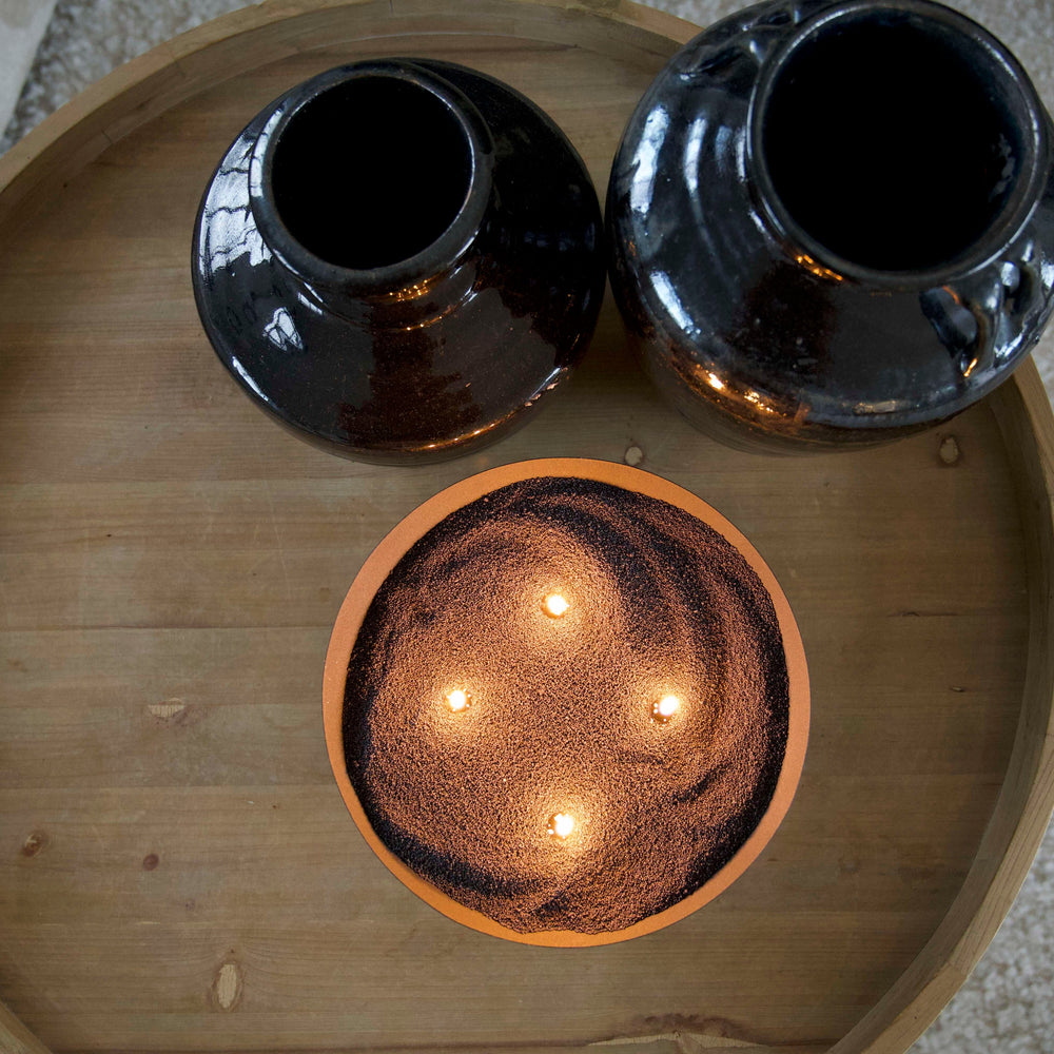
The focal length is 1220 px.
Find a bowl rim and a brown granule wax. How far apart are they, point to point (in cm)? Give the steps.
Bowl rim: at (420, 529), depth ~ 52.5 cm
Brown granule wax: at (568, 705), depth ~ 51.1 cm
Difference across the image ~ 9.7 cm
Depth difference = 52.5 - 51.1 = 1.4 cm
Total distance = sqrt(difference across the image**2 + depth difference**2) = sqrt(9.7**2 + 1.4**2) = 9.8 cm
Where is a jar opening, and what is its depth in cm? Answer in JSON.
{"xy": [893, 139], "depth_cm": 41.9}
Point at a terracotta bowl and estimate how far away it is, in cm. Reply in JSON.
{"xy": [550, 720], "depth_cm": 51.0}
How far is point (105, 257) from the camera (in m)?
0.539
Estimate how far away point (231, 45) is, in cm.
52.0
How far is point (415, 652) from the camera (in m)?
0.518
